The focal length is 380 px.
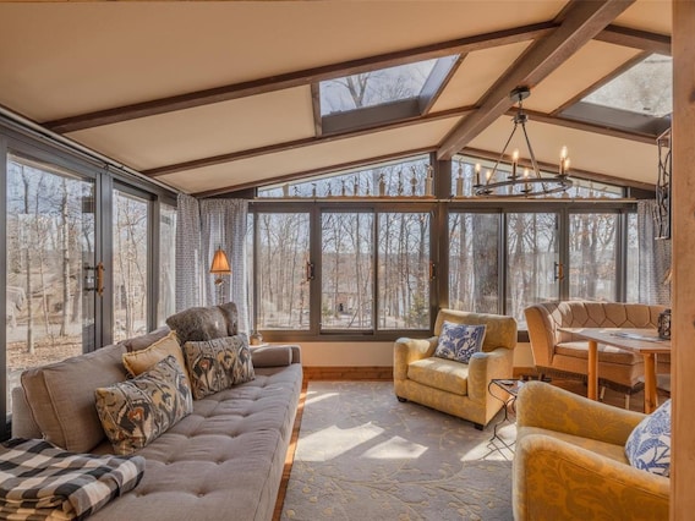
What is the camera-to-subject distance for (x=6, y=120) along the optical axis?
1.80 m

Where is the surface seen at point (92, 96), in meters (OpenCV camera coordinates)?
(-1.27, -0.82, 1.82)

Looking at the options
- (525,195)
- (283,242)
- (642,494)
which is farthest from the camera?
(283,242)

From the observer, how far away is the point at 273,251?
4516 millimetres

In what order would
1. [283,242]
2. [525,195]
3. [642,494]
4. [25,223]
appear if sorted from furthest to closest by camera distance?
[283,242], [525,195], [25,223], [642,494]

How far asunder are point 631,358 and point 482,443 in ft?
6.14

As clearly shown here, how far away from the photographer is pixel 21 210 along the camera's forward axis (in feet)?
6.56

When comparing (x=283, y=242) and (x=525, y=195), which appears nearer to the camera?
(x=525, y=195)

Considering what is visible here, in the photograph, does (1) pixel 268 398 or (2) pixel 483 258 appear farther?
(2) pixel 483 258

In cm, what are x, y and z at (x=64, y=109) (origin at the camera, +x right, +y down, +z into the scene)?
(-147, -79, 190)

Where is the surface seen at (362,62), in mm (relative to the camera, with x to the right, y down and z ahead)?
(81, -1076, 2054)

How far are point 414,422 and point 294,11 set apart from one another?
3008 millimetres

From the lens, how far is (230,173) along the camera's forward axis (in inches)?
145

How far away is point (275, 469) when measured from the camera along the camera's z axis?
1782 millimetres

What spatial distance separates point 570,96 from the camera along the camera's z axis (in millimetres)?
2915

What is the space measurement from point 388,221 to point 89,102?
328cm

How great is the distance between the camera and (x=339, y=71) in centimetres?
206

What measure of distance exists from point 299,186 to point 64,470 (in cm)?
359

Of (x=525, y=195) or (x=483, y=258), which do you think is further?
(x=483, y=258)

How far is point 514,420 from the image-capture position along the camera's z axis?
329 cm

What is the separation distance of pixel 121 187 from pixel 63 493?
2409 millimetres

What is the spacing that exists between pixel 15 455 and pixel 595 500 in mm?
2250

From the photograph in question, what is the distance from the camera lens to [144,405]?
1.84 m
